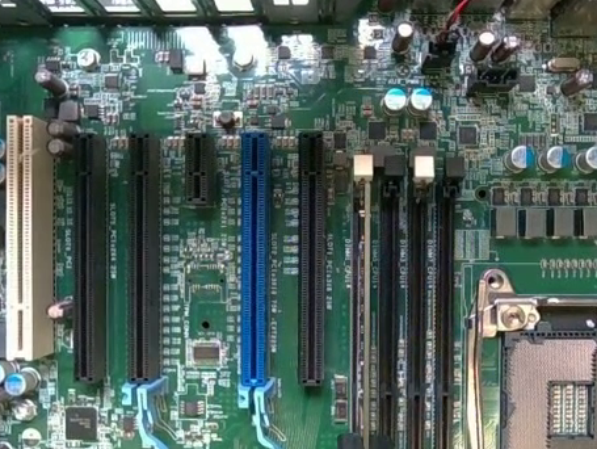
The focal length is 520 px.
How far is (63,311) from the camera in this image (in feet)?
0.614

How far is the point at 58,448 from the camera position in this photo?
195 millimetres

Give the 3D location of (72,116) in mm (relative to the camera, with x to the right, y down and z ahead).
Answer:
(-84, -40, 199)

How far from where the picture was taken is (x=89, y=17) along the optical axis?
19.9 centimetres

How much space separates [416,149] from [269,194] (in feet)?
0.185

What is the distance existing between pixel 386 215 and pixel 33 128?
0.128m

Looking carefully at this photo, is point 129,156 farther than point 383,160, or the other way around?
point 129,156

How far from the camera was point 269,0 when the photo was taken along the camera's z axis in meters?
0.182

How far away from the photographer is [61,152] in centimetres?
19.1

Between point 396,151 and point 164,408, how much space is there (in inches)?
5.11

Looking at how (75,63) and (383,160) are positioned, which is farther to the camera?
(75,63)

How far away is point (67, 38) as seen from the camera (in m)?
0.203

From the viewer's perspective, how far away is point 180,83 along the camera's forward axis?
200mm

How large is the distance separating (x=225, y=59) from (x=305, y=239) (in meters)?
0.074

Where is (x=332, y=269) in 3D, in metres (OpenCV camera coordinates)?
(0.013, 0.017, 0.191)

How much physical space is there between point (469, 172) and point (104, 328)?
0.484ft

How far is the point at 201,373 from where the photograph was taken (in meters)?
0.193

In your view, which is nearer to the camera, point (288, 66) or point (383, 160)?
point (383, 160)

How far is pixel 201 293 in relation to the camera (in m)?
0.194

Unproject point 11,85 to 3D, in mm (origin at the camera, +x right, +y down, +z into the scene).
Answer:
(-108, -52, 203)

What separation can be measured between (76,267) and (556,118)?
18.5cm
